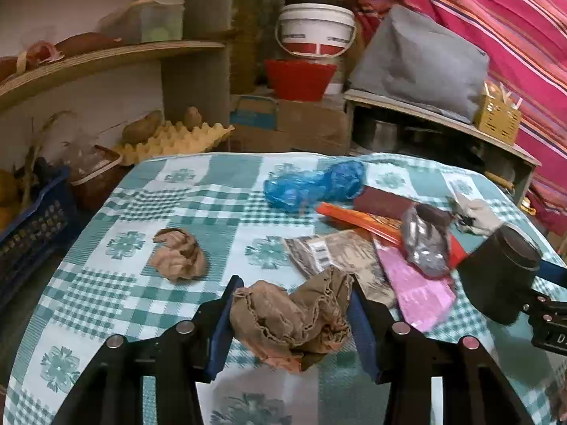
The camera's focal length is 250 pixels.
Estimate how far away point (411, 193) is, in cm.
33.0
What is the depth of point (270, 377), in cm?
13.4
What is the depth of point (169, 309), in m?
0.166
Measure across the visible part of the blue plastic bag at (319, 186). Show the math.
Actual size ≈ 11.4 cm
Edge pixels: (266, 197), (364, 178)
Size in the image = √((364 - 266)² + (197 - 178)²) = 100 px
